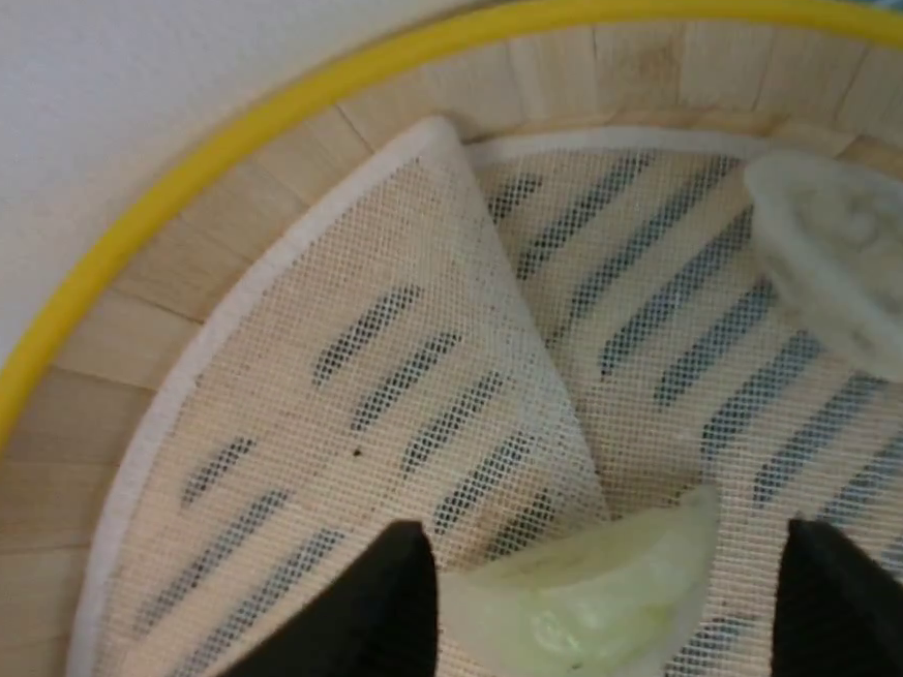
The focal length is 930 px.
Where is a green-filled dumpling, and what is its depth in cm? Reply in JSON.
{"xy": [583, 614], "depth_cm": 16.2}
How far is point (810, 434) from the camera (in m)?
0.189
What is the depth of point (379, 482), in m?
0.193
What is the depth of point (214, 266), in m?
0.197
